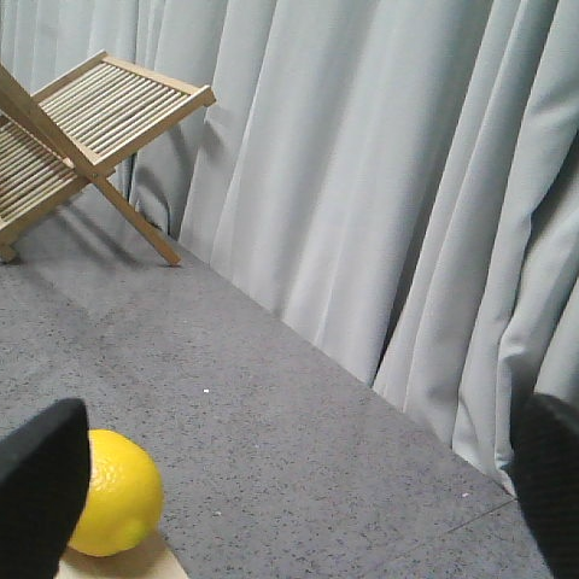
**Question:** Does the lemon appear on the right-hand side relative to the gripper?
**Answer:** no

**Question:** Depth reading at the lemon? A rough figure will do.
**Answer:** about 13 in

